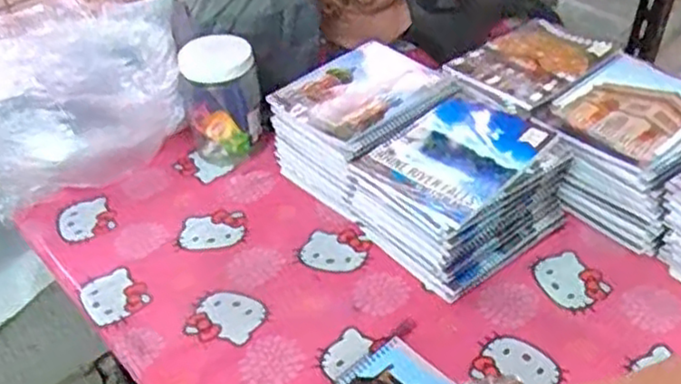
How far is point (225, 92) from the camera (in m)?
0.932
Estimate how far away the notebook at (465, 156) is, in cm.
81.4
